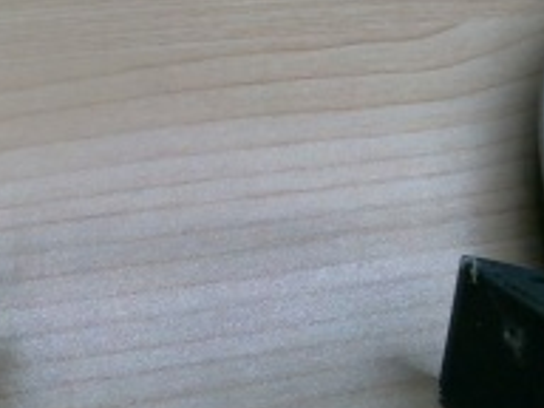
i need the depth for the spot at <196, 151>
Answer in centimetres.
I'd estimate 12.6 centimetres.
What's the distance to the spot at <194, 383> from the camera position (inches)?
I'd estimate 3.9 inches.
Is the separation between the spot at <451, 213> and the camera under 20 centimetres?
yes
